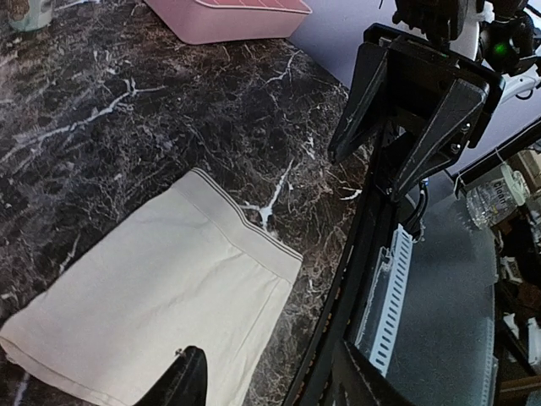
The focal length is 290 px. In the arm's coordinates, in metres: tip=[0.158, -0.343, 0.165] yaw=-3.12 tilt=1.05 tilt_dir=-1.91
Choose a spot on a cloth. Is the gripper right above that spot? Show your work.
Cloth: at (184, 275)
Spot straight below the gripper: (169, 353)
Gap right in the picture: about 0.009 m
Gap up in the picture: about 0.070 m
Picture right, in the arm's axes = (cos(yaw), sin(yaw)) = (cos(-3.12), sin(-3.12)) = (-1.000, -0.022)
Picture up, in the arm's axes = (-sin(yaw), cos(yaw)) = (0.022, -1.000)
Move = gap right * picture right + gap up * picture up = 0.009 * (-1.000, -0.022) + 0.070 * (0.022, -1.000) = (-0.007, -0.070) m
Goal = tip + move = (0.158, -0.343) + (-0.007, -0.070) = (0.151, -0.413) m
Distance to move = sqrt((-0.007)^2 + (-0.070)^2) = 0.070 m
Lined up (within 0.02 m)? 0.070 >= 0.02, so no
